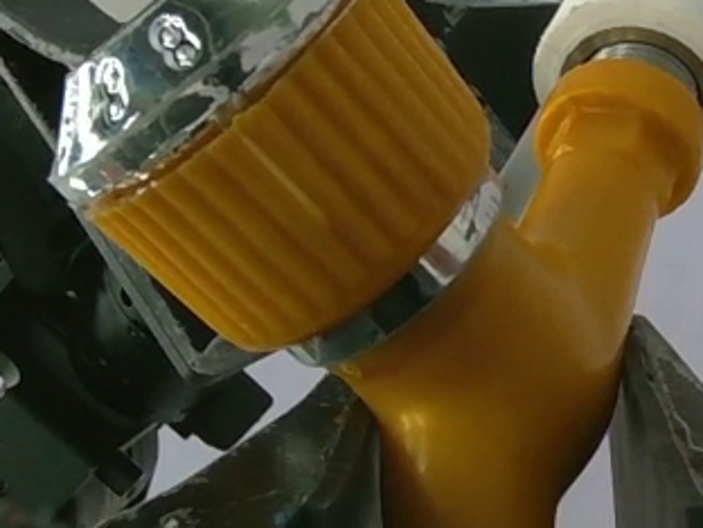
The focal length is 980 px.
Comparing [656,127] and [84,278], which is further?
[84,278]

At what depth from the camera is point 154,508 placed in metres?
0.083

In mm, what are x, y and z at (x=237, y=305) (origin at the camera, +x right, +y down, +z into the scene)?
(-10, 4, 96)

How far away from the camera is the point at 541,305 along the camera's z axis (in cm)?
10.4

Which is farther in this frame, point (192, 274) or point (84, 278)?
point (84, 278)

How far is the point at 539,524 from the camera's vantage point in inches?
4.11

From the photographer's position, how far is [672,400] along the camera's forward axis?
103mm

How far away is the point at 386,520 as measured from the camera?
0.356ft

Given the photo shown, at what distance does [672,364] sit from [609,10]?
0.062 metres

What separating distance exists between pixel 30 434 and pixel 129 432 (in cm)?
3.5

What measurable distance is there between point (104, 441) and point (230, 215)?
9.76 inches

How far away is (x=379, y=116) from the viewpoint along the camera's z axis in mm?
90

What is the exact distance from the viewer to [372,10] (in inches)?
3.55

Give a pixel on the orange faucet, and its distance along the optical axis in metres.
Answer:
(463,289), 0.099 metres

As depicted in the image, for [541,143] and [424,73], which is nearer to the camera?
[424,73]

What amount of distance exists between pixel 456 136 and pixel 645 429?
0.040m

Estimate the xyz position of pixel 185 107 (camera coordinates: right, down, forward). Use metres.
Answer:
(-0.014, -0.014, 0.087)

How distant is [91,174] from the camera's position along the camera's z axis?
0.092 metres
